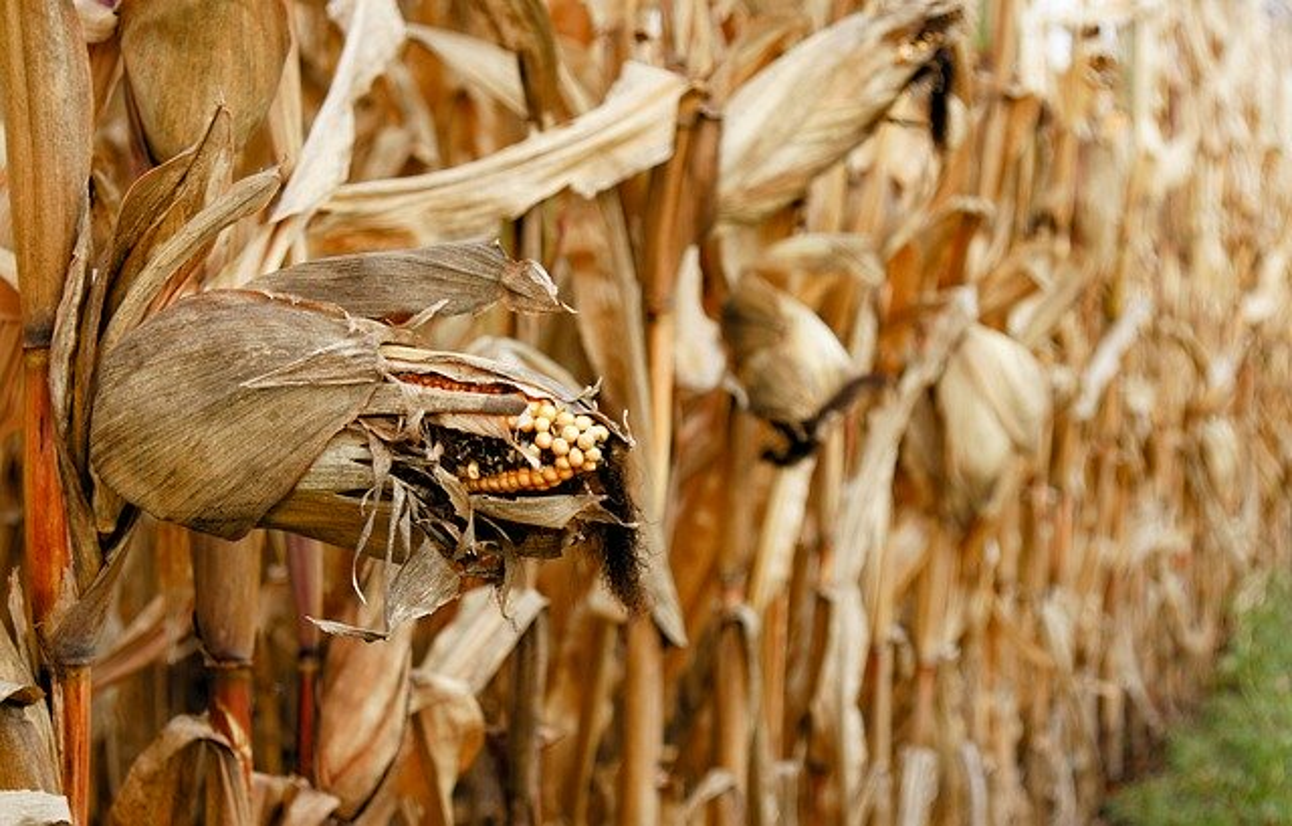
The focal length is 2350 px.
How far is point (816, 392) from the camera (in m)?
1.37
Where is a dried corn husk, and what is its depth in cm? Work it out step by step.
Position in the image: (358, 431)
Endpoints: (99, 386), (620, 475)
Span in pixels = sqrt((620 - 99)**2 + (475 - 386)**2) = 529 px
Physical span ~ 18.5 cm
Distance from the camera = focal length * physical span / span in pixels = 2350 * 18.5 / 529 = 82.2 cm
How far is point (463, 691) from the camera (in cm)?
118.3
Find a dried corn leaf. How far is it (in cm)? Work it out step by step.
Position in the image: (525, 168)
Endpoints: (319, 229), (675, 112)
Span in pixels = sqrt((675 - 319)**2 + (229 - 112)**2) = 375 px
Physical span ~ 18.4 cm
Distance from the camera = focal length * physical span / span in pixels = 2350 * 18.4 / 375 = 115.3 cm
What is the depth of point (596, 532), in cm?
87.6
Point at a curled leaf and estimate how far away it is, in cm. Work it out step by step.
Position in the image: (418, 283)
Endpoints: (253, 283), (556, 287)
Span in pixels = sqrt((556 - 253)**2 + (287 - 283)**2) = 303 px
Physical span ~ 11.2 cm
Distance from the camera = focal length * physical span / span in pixels = 2350 * 11.2 / 303 = 86.9 cm
